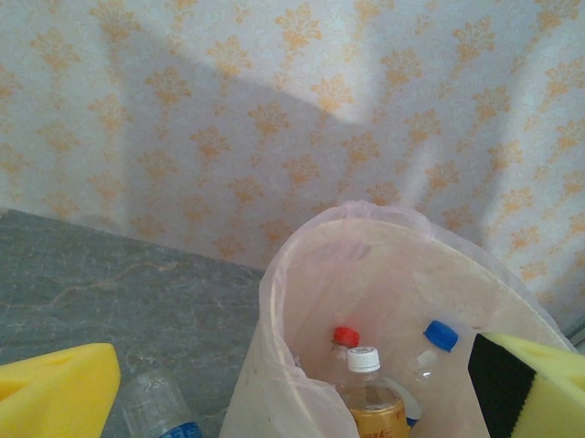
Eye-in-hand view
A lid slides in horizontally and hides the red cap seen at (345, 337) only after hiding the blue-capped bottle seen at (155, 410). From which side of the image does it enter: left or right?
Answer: left
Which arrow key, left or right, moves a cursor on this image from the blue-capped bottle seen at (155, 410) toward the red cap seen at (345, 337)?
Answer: right
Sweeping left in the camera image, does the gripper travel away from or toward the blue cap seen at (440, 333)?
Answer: away from
